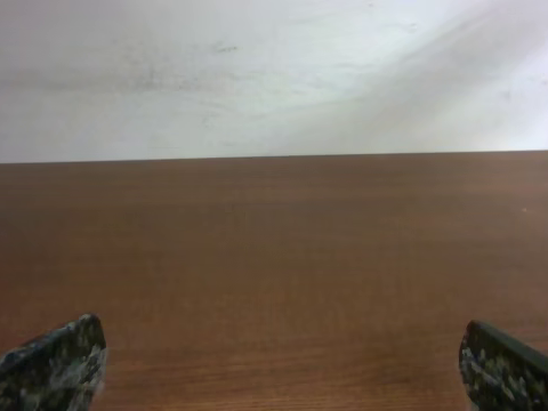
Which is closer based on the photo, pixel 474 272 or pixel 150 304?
pixel 150 304

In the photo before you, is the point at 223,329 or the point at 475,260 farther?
the point at 475,260

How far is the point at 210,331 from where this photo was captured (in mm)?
313

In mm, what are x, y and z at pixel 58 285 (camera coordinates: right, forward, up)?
(-209, 368, -79)

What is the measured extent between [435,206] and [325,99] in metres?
0.238

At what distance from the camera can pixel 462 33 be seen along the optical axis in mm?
539

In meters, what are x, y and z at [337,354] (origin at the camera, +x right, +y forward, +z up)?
(0.050, 0.288, -0.117)

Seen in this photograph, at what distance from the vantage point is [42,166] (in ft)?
2.026

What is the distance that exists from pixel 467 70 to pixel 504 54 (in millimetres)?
58

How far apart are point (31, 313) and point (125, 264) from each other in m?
0.090

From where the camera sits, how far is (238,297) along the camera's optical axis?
0.347m

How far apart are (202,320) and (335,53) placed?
0.428 meters

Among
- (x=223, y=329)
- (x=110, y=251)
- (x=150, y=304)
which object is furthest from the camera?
(x=110, y=251)

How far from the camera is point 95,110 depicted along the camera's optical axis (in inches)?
23.26

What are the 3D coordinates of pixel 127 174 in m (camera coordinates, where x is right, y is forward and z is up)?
(-0.227, 0.584, 0.049)

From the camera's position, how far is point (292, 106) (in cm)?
59.1

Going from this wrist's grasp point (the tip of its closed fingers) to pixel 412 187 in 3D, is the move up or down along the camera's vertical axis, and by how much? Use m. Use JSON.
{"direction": "up", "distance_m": 0.059}

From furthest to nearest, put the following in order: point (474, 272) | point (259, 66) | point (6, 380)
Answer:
point (259, 66) > point (474, 272) > point (6, 380)

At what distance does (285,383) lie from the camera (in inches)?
10.59

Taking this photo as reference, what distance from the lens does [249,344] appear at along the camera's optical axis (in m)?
0.300

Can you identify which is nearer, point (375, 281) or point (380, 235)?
point (375, 281)

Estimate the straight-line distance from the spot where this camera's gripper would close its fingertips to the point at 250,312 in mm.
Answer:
243

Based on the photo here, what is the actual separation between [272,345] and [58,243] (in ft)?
0.932

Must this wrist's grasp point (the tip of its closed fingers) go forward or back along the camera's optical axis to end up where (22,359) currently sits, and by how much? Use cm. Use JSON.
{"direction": "back", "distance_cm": 2.6}

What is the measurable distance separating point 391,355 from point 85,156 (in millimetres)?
568

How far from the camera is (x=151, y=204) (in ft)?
1.633

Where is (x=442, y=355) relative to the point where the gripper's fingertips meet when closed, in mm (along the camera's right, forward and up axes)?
(129, 189, -84)
